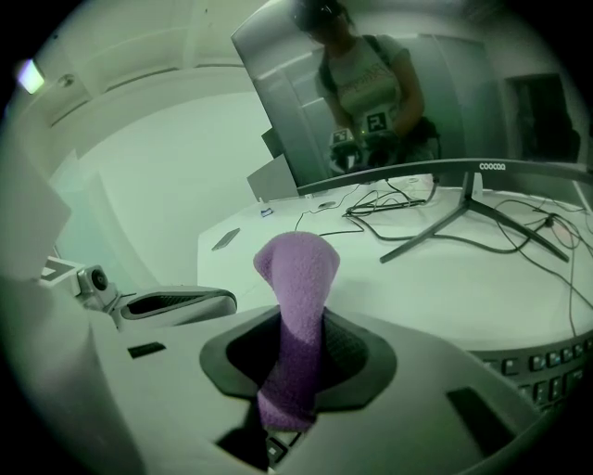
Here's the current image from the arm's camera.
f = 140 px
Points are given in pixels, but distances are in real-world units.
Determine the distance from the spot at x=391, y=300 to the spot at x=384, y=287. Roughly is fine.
Around 20 mm
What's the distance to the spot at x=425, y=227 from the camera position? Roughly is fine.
Around 197 mm
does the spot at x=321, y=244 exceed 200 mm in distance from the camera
No
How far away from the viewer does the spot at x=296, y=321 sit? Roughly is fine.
Around 79 mm
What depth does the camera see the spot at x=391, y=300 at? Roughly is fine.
Around 130 mm
